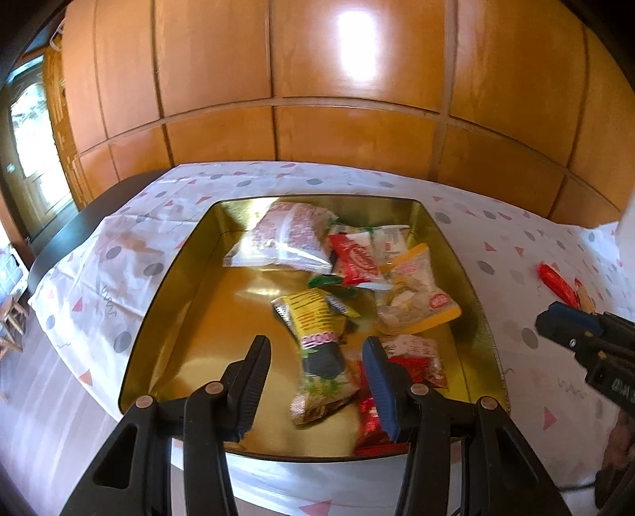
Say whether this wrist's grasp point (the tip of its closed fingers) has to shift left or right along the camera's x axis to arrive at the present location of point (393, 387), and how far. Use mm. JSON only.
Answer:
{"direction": "right", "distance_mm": 28}

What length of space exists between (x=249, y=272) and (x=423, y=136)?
1.526 feet

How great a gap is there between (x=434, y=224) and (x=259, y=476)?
0.968 feet

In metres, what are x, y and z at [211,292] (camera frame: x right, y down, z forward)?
(-0.115, 0.018, 0.253)

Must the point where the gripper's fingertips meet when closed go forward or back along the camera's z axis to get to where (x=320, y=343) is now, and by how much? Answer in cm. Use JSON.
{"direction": "forward", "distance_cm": 4.4}

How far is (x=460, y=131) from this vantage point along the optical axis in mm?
396

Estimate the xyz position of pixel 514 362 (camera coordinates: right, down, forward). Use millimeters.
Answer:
(207, 90, 179)

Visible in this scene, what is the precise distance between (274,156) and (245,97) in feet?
0.588

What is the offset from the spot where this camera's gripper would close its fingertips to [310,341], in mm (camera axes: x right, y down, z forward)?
(-4, 13, 46)

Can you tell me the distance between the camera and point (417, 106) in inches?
15.36

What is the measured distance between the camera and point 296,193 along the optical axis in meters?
0.401

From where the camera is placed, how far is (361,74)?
37.2cm

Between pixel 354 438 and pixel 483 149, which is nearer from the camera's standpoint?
pixel 354 438

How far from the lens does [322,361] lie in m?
0.166

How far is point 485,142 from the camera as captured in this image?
1.271 ft

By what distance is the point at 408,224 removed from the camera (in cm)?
30.7

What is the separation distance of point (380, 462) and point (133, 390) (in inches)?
7.68

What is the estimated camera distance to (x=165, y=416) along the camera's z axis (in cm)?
6.1

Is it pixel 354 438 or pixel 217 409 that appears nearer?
pixel 217 409

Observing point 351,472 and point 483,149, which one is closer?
point 351,472

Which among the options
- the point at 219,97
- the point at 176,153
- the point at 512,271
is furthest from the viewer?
the point at 176,153

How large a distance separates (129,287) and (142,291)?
0.026 m

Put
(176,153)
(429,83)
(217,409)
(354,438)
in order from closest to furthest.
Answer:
1. (217,409)
2. (354,438)
3. (429,83)
4. (176,153)

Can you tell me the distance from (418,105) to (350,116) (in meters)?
0.153

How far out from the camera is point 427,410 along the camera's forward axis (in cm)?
6.3

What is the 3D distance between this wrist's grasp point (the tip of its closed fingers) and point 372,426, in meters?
0.076

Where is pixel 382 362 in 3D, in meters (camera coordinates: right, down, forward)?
(0.028, 0.035, 0.094)
